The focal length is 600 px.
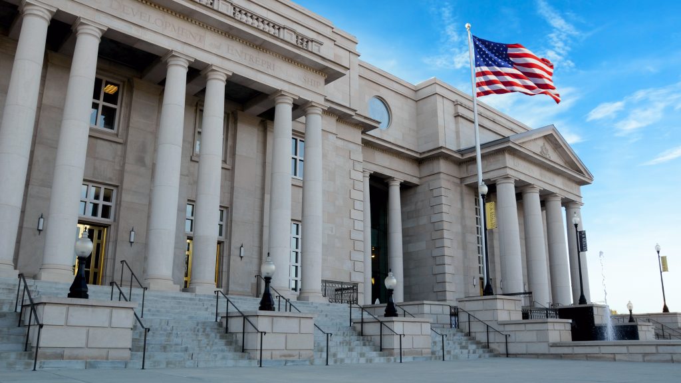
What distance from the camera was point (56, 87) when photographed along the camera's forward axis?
22.9 metres

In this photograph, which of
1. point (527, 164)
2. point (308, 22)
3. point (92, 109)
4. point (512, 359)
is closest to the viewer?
point (512, 359)

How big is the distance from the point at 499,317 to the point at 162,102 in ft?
53.0

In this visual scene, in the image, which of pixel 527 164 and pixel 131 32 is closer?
pixel 131 32

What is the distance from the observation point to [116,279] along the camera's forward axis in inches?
890

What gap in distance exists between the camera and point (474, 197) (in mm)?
40156

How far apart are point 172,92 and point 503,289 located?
24521 millimetres

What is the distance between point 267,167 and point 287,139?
133 inches

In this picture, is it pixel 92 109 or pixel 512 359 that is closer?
pixel 512 359

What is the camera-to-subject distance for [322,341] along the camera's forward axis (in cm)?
1819

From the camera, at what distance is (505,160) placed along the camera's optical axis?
121 feet

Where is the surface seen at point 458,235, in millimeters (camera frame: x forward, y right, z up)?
(38219, 7499, -2788)

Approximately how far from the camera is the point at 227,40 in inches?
956

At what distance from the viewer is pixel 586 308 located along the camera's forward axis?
84.6ft

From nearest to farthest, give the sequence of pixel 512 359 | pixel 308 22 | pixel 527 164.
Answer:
pixel 512 359
pixel 308 22
pixel 527 164

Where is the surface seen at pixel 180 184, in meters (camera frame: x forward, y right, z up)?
(25.48, -6.78, 0.31)

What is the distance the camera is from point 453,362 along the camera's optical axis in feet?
58.8

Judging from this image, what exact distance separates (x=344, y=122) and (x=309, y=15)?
5.95 meters

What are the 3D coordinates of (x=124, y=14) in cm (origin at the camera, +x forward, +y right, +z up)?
(2141, -768, 627)

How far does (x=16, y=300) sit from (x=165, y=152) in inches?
324

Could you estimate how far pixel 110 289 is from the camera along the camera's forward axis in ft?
61.1

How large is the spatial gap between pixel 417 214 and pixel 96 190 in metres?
21.5

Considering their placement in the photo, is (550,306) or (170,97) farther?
(550,306)
